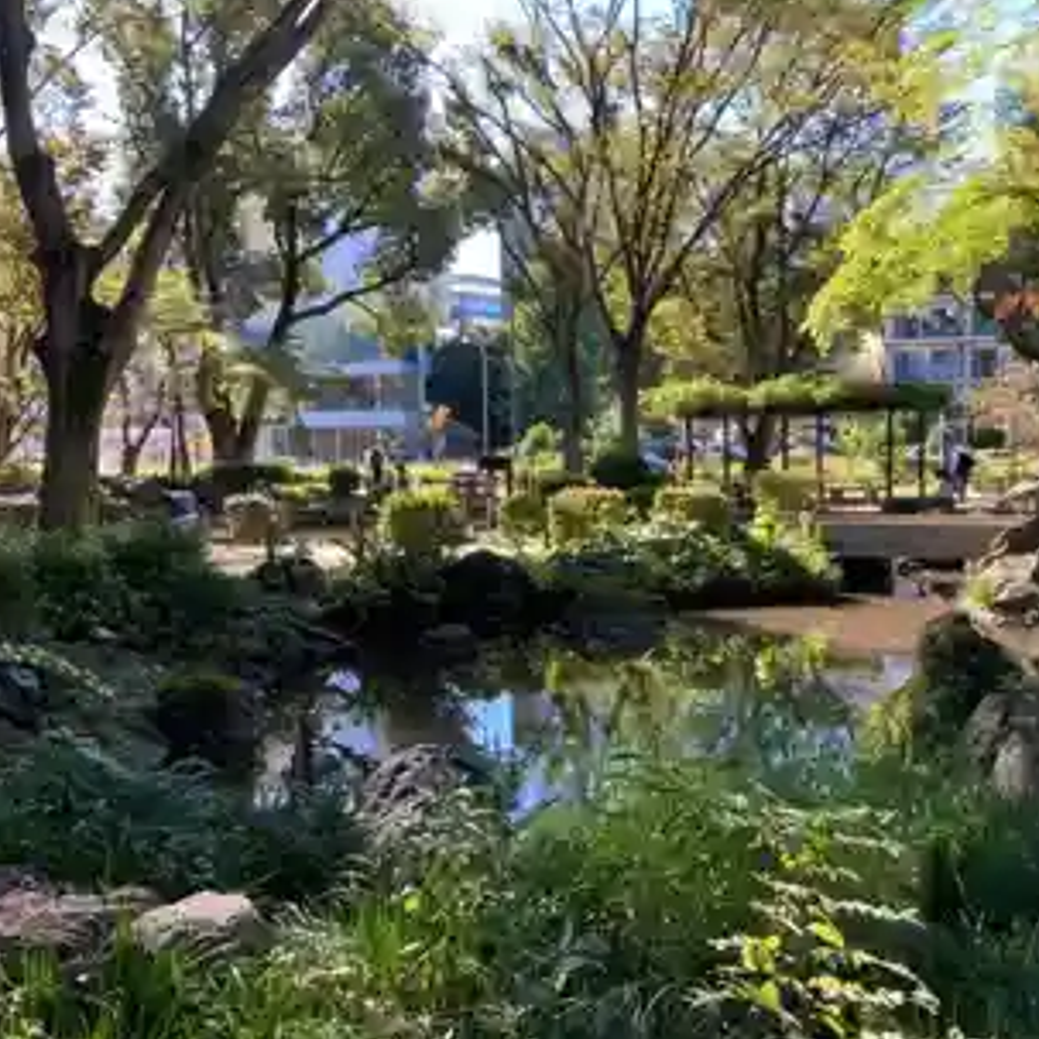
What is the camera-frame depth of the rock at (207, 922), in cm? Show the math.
Edges: (130, 924), (268, 924)
True size across the view ≈ 32.9 cm
Size in the image = 268 - 130 = 138 px
Focal length ≈ 1690 px
Depth = focal length * true size / size in the image = 1690 * 32.9 / 138 = 402.9 cm
